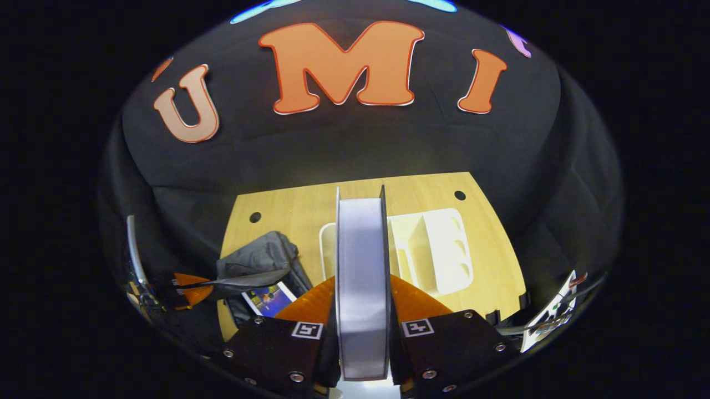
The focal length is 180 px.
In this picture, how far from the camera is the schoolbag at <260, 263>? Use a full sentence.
The distance from the camera to the schoolbag at <260, 263> is 42.3 cm.
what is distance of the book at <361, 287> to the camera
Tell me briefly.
The depth of the book at <361, 287> is 11.1 cm.
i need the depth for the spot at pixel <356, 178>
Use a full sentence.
Relative to the camera, the spot at pixel <356, 178> sits at a depth of 69.5 cm.
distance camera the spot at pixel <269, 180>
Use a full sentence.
The distance from the camera to the spot at pixel <269, 180> is 63.1 cm.
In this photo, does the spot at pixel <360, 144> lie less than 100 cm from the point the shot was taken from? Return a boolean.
True
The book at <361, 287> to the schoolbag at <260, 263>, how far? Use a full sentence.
In the real scene, the book at <361, 287> and the schoolbag at <260, 263> are separated by 43.3 cm, point to point.
